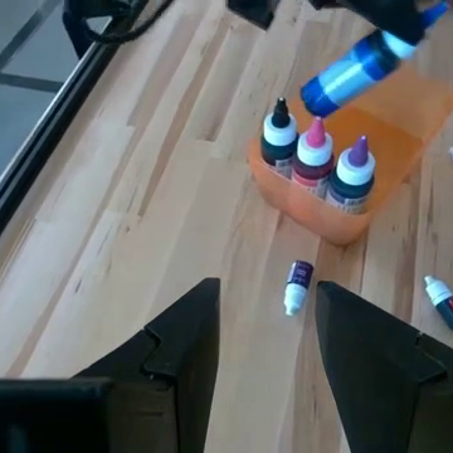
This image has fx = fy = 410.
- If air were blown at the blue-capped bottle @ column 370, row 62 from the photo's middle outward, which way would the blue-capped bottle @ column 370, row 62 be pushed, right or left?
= right
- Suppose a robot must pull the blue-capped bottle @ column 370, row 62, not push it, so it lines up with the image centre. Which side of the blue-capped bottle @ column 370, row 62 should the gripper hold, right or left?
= left
